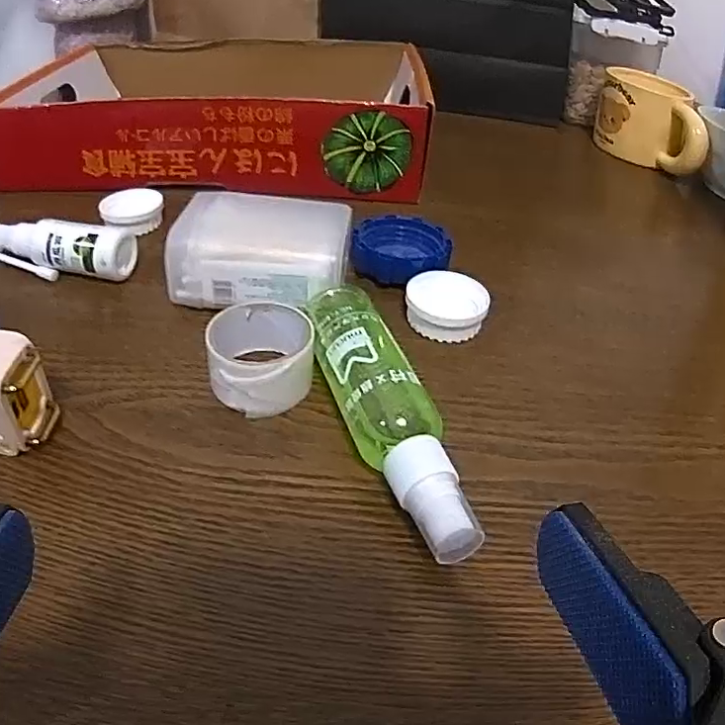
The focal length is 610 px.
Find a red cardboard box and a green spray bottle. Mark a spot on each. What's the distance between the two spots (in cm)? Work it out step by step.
Red cardboard box: at (298, 119), depth ≈ 36.6 cm
Green spray bottle: at (386, 408), depth ≈ 20.6 cm
Gap in the image plane ≈ 16.1 cm
Depth gap = 36.6 - 20.6 = 16.0 cm
Distance = √(gap in the image plane² + depth gap²) = √(16.1² + 16.0²) = 22.7 cm
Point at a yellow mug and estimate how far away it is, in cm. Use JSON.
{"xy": [650, 123], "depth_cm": 45.9}
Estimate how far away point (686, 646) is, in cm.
6.0
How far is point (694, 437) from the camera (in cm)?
22.3
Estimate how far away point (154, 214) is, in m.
0.361
